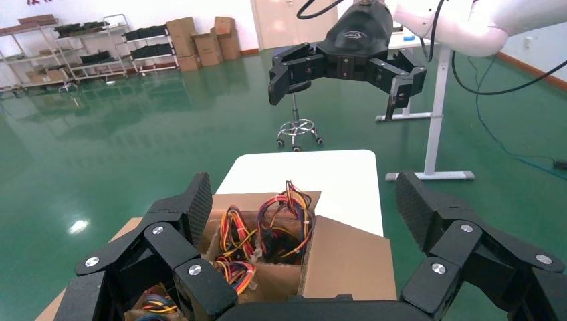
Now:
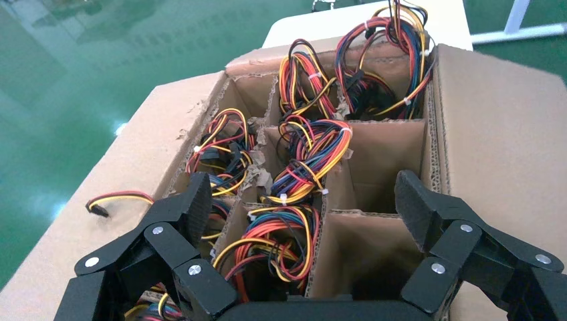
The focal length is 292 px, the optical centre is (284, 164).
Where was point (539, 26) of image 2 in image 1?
[447, 168]
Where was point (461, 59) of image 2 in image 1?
[328, 226]
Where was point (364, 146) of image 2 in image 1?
[269, 280]
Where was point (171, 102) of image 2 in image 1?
hidden
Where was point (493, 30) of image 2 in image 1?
[417, 166]
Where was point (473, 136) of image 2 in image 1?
[321, 280]
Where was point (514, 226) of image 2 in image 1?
out of view
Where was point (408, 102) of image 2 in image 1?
[297, 251]
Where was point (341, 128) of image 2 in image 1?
[247, 269]
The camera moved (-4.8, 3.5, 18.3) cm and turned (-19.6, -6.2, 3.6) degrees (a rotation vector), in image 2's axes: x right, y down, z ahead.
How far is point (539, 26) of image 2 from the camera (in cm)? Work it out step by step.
In image 1: (447, 168)
Lens distortion: small
With the camera's turn undone = (447, 168) rotated by (19.6, 6.2, -3.6) degrees = (501, 48)
Shift in x = 501 - 539 = -38 px
Pixels from centre = 501 - 284 = 217 px
Depth = (focal length * move right - pixels from centre * move ahead) / shift = (292 * (-4.8) - 217 * 18.3) / (-38) = (-1401.6 - 3971.1) / (-38) = -5372.7 / (-38) = 141.4 cm
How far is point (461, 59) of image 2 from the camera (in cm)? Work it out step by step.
In image 1: (328, 226)
Lens distortion: small
With the camera's turn undone = (328, 226) rotated by (19.6, 6.2, -3.6) degrees = (361, 121)
Shift in x = 361 - 461 = -100 px
Pixels from centre = 361 - 284 = 77 px
Depth = (focal length * move right - pixels from centre * move ahead) / shift = (292 * (-4.8) - 77 * 18.3) / (-100) = (-1401.6 - 1409.1) / (-100) = -2810.7 / (-100) = 28.1 cm
